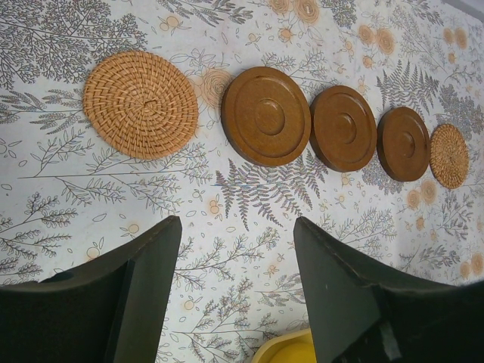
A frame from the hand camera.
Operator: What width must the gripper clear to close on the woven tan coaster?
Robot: 0.099 meters
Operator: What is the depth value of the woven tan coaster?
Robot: 0.262 meters
